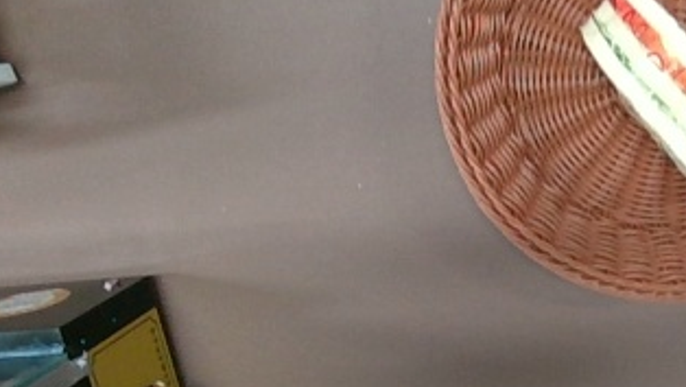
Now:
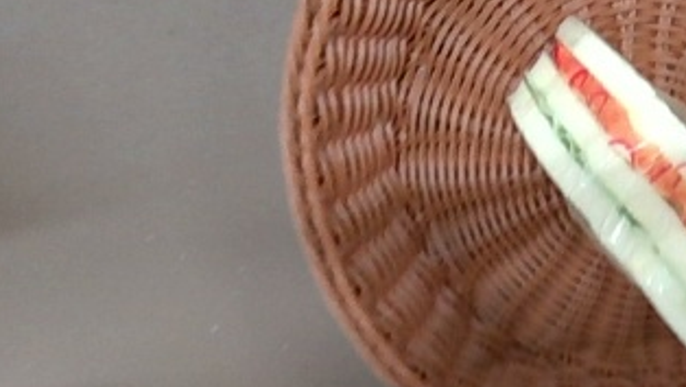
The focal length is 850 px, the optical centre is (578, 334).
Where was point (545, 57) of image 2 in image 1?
[606, 2]
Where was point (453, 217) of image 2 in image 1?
[535, 109]
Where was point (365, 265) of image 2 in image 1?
[479, 135]
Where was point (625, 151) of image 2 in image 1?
[657, 60]
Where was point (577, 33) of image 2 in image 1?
out of view
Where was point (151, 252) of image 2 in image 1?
[322, 127]
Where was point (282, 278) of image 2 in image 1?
[412, 150]
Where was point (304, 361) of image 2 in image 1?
[421, 212]
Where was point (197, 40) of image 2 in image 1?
out of view
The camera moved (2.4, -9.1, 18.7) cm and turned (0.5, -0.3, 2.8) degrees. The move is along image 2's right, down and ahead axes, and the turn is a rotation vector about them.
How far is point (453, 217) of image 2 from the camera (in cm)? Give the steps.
Match in image 1: (535, 109)
Lens distortion: small
Without the rotation = (535, 109) rotated by (-0.5, 0.3, -2.8) degrees = (529, 119)
Shift in y = 119 - 217 = -98 px
Pixels from centre = 119 - 334 = -215 px
Depth = (focal length * move down - pixels from centre * move ahead) / shift = (850 * (-9.1) - (-215) * 18.7) / (-98) = (-7735 - (-4020.5)) / (-98) = -3714.5 / (-98) = 37.9 cm
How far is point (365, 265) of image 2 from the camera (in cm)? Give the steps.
Match in image 1: (479, 135)
Lens distortion: small
Without the rotation = (479, 135) rotated by (-0.5, 0.3, -2.8) degrees = (474, 148)
Shift in y = 148 - 265 = -117 px
Pixels from centre = 148 - 334 = -186 px
Depth = (focal length * move down - pixels from centre * move ahead) / shift = (850 * (-9.1) - (-186) * 18.7) / (-117) = (-7735 - (-3478.2)) / (-117) = -4256.8 / (-117) = 36.4 cm
